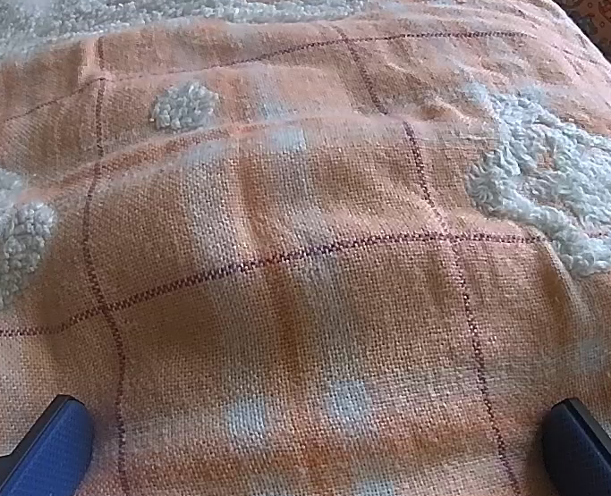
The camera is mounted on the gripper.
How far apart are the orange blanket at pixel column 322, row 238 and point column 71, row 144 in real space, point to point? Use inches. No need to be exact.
3 inches

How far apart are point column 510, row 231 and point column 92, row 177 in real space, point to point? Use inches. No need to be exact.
4 inches

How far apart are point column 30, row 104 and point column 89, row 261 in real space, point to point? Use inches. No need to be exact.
3 inches

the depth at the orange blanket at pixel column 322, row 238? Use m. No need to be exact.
0.11 meters

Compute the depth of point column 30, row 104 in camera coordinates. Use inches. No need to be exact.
6 inches

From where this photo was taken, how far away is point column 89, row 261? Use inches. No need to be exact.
4 inches

